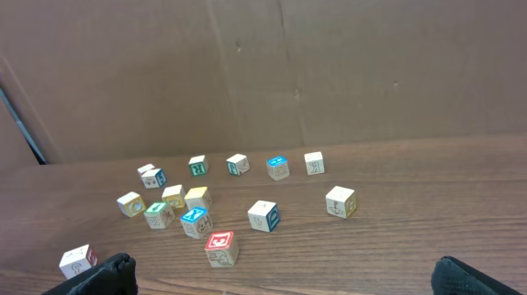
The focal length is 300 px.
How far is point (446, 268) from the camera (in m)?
0.09
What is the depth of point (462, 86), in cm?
52.6
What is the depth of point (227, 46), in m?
0.60
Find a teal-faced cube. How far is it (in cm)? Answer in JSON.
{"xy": [198, 163], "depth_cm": 59.8}
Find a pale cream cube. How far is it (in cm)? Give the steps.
Position in the image: (131, 204)
Edge pixels: (126, 194), (136, 214)
Size in pixels = √((136 − 126)² + (214 − 194)²) = 22 px
Actual size ≈ 3.9 cm
Depth = focal length × actual size / size in pixels = 300 × 3.9 / 22 = 53.2 cm
